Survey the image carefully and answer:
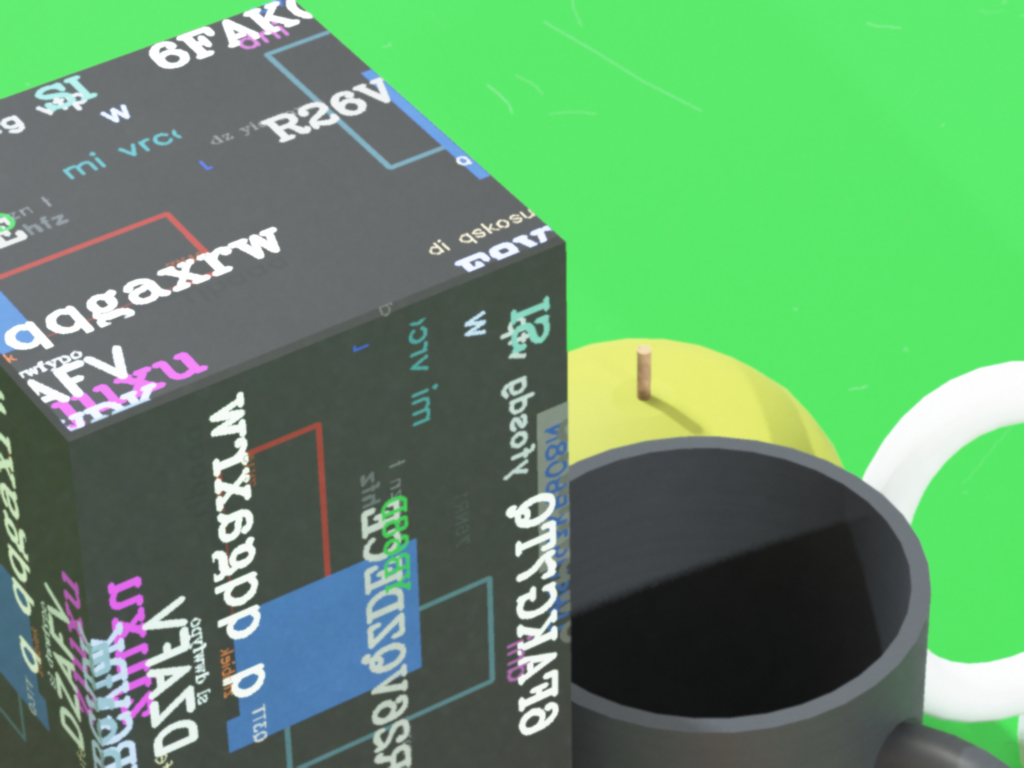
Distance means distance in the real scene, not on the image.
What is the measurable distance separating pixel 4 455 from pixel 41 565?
15mm

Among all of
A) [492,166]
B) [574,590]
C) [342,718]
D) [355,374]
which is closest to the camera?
[355,374]

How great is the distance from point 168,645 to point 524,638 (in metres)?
0.061

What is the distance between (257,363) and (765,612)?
0.169 metres

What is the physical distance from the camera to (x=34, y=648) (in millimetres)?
520

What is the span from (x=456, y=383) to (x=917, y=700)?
11.7 cm

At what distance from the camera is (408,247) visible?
0.507 meters

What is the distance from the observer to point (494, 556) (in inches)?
20.99

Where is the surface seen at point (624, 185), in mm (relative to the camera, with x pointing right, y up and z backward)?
(24, 42, -832)

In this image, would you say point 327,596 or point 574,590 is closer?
point 327,596

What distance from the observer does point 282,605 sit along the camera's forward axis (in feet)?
1.689

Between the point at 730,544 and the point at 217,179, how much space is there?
143mm

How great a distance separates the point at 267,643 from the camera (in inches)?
20.36

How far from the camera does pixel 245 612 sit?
0.512 meters

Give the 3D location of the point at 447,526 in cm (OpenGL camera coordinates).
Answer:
(-0.9, -1.9, -52.5)

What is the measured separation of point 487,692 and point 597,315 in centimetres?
25.7

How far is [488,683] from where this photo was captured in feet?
1.794

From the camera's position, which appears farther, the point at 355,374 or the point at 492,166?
the point at 492,166

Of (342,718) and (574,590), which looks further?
(574,590)

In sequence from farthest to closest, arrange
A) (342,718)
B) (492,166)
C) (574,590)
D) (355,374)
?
(492,166) > (574,590) > (342,718) > (355,374)

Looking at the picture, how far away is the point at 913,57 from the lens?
869mm

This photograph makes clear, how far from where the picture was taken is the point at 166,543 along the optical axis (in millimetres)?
497

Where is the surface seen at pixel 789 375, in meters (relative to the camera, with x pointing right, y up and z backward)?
(0.055, 0.002, -0.781)
